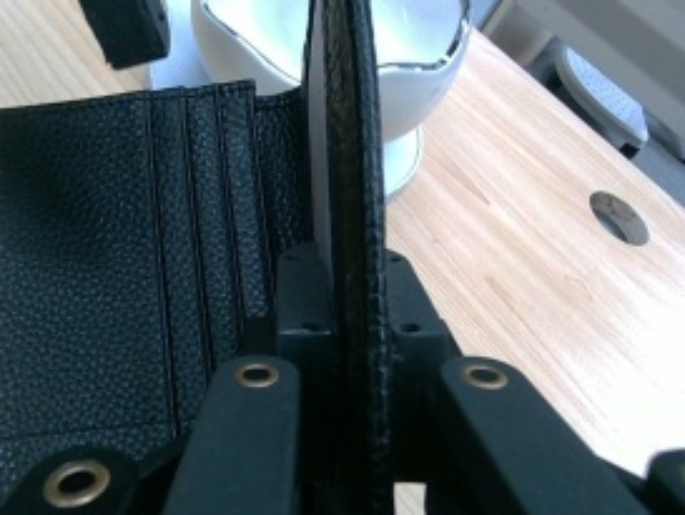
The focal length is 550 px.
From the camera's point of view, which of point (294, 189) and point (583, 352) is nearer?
point (294, 189)

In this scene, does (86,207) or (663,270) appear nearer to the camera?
(86,207)

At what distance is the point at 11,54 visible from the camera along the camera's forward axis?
26.4 centimetres

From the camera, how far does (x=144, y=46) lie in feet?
0.567

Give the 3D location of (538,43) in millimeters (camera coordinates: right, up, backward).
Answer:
(604, 664, -1746)

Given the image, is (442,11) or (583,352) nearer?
(442,11)

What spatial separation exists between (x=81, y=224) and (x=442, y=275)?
0.201 m

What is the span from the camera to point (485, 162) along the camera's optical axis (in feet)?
1.253

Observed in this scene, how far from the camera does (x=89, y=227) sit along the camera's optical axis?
0.142m

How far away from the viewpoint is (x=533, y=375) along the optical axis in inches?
11.17

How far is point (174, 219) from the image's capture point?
0.146m

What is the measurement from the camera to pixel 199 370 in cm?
13.6

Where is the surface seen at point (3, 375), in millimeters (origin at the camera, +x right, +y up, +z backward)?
(-84, -29, -128)

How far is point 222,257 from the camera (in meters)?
0.145

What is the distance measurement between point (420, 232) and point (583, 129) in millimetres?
244

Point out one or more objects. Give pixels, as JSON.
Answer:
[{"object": "wallet", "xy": [345, 141]}]

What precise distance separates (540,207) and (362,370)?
13.14 inches

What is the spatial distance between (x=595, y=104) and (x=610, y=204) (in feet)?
4.894
